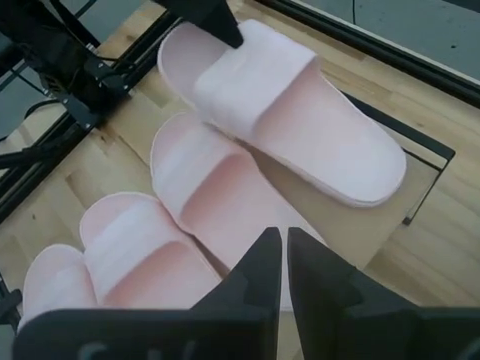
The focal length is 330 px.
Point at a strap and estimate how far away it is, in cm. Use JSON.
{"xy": [240, 86], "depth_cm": 27.8}
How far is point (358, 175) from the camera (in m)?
0.276
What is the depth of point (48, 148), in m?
0.635
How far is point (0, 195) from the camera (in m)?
0.653
